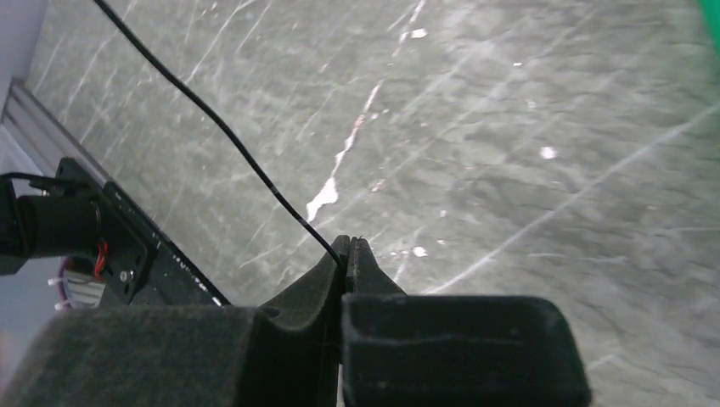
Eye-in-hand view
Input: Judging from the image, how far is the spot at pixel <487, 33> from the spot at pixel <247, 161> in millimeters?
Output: 205
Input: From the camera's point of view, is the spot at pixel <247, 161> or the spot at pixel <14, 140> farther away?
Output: spot at pixel <14, 140>
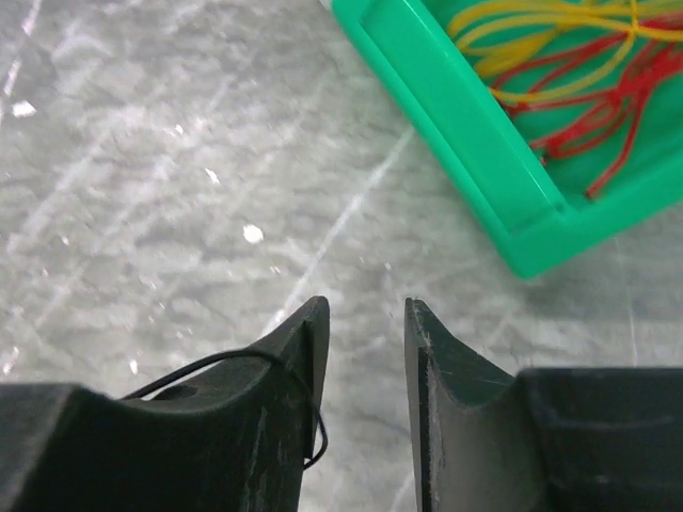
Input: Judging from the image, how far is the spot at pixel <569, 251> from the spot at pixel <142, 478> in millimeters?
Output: 126
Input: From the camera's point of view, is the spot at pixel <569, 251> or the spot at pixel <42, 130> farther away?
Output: spot at pixel <42, 130>
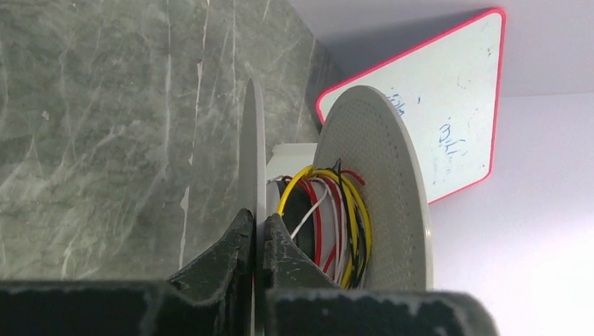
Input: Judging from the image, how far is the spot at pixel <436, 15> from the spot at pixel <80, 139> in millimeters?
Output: 511
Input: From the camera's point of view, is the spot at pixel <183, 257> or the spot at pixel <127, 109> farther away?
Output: spot at pixel <183, 257>
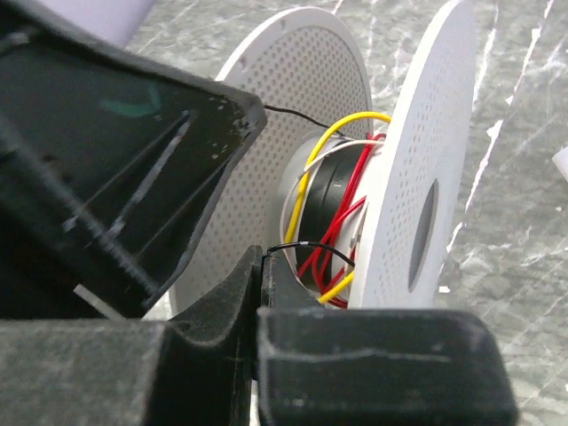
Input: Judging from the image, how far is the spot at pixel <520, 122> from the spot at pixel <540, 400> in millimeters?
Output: 244
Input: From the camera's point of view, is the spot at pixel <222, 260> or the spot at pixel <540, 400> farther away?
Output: spot at pixel <540, 400>
